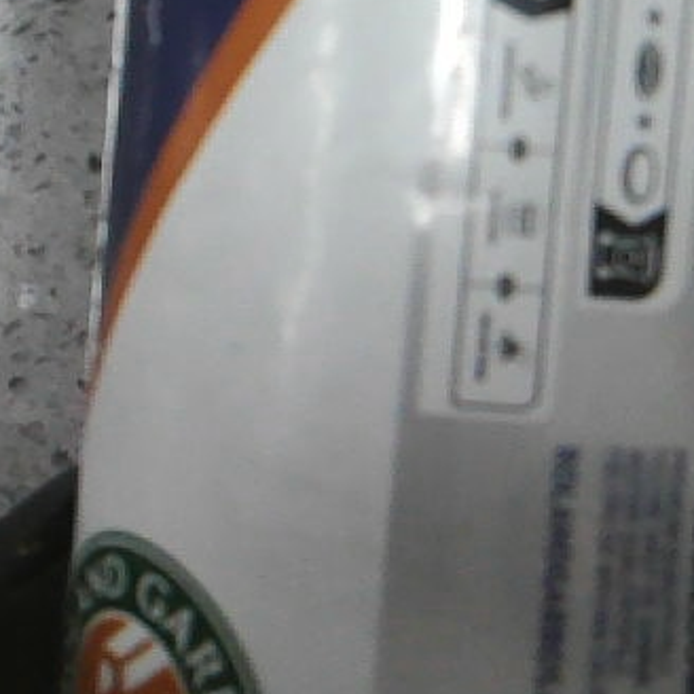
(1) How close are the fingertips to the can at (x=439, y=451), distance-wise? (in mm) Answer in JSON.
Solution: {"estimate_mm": 46}
